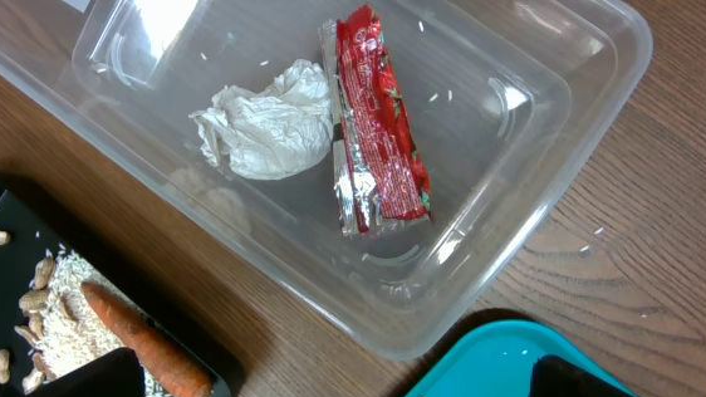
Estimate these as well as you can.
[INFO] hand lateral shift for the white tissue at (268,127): 4.2 centimeters to the left
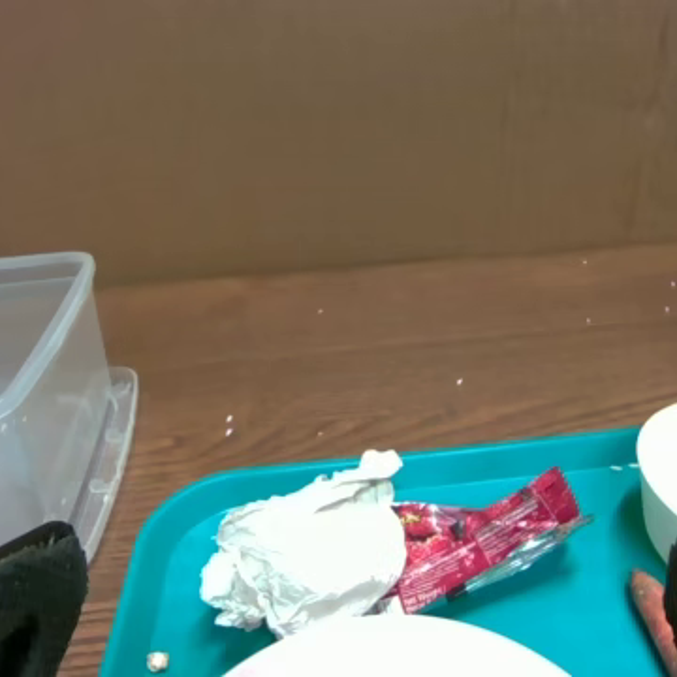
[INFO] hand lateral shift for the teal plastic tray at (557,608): 8.1 centimeters to the right
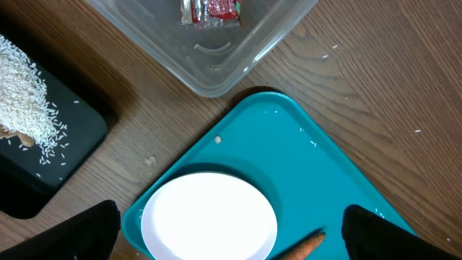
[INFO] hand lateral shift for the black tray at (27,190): 27.2 centimeters to the left
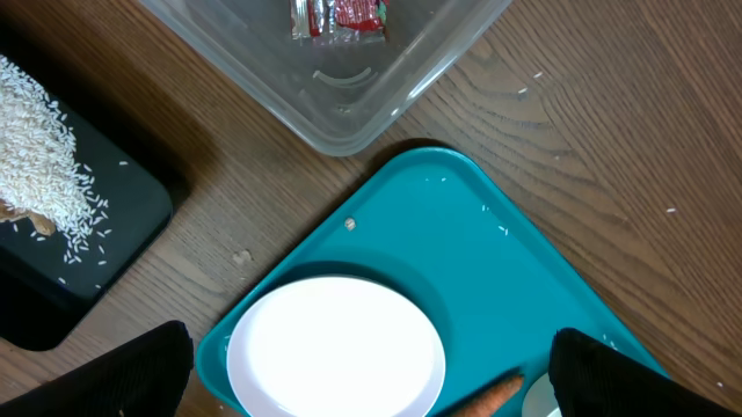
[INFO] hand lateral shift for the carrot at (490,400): 10.9 centimeters to the right
